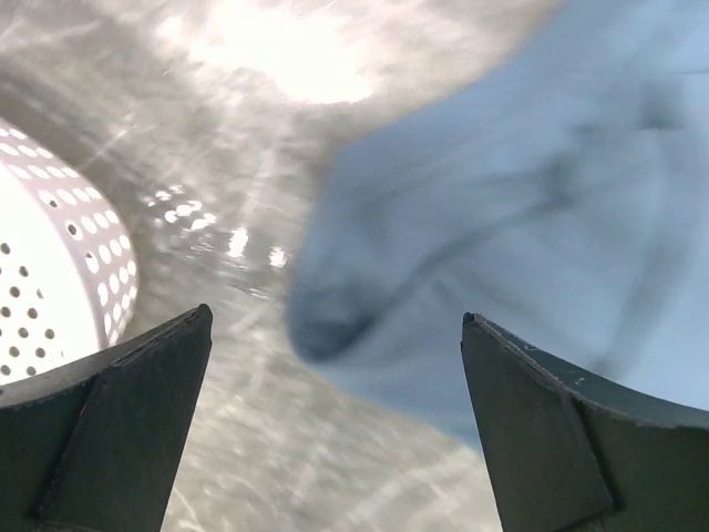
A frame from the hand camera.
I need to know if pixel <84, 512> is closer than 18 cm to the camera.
yes
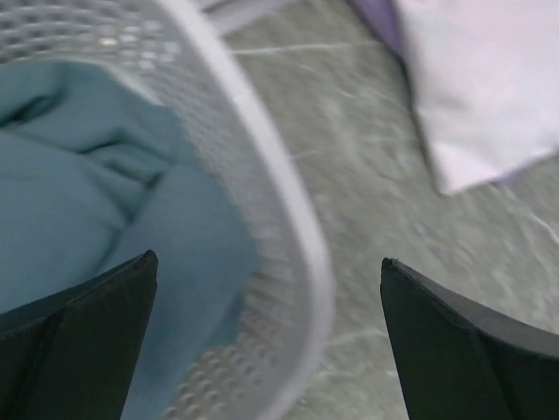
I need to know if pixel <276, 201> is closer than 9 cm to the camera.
no
